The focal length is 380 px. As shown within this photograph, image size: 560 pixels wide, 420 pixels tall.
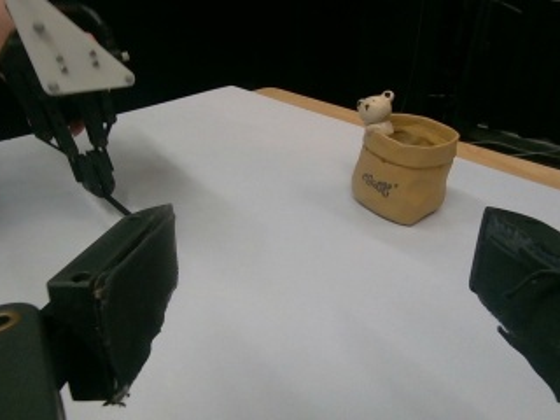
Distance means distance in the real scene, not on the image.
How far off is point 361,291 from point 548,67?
2.080 meters

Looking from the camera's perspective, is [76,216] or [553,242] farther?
[76,216]

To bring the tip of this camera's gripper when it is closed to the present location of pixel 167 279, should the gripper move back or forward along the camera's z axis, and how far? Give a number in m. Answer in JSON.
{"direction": "back", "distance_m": 0.023}

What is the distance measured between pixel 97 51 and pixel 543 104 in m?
2.197

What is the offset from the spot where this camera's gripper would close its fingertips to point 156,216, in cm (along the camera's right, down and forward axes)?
(-3.9, -0.5, -2.4)

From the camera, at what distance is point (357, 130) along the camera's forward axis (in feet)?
1.720

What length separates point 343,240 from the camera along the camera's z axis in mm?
322

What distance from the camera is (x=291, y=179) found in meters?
0.414

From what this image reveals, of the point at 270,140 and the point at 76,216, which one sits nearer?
the point at 76,216

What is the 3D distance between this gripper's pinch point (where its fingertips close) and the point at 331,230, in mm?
226

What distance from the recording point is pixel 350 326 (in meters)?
0.248

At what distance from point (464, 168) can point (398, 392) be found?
298 mm

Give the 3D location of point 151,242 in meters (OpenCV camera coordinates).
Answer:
(-0.027, 0.007, 0.081)

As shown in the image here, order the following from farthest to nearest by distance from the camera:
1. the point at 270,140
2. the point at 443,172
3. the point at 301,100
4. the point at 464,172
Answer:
the point at 301,100 → the point at 270,140 → the point at 464,172 → the point at 443,172

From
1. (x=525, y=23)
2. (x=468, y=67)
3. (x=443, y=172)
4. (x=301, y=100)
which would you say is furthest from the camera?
(x=525, y=23)

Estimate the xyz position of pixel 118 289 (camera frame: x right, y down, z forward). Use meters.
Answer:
(-0.029, 0.014, 0.068)

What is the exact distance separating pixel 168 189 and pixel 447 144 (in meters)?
0.272

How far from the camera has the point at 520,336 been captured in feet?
0.252

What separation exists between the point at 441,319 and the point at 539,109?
6.966 feet

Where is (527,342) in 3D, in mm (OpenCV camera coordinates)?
(50, 27, 75)

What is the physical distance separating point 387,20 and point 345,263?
1410 mm

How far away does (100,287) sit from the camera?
6.4cm

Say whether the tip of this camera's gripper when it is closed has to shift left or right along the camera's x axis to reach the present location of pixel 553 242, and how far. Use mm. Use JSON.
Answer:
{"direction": "right", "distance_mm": 42}

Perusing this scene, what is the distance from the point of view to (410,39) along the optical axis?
4.740 feet

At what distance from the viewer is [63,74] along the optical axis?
0.856ft

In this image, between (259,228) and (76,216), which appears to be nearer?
(259,228)

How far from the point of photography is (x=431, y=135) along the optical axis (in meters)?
0.343
